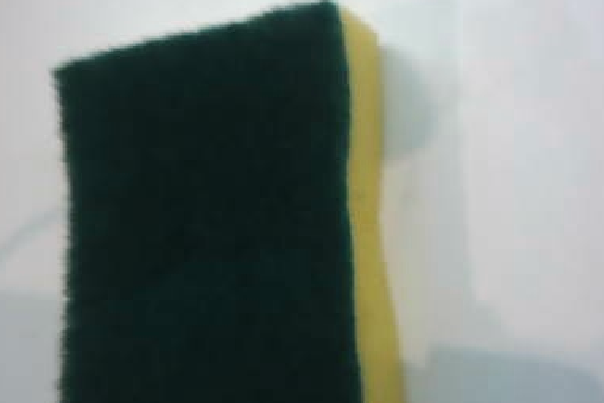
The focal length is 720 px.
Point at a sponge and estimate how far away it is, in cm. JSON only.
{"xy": [221, 295], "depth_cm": 14.7}
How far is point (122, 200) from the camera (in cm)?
16.0
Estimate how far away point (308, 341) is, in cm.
13.6
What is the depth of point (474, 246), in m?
0.15
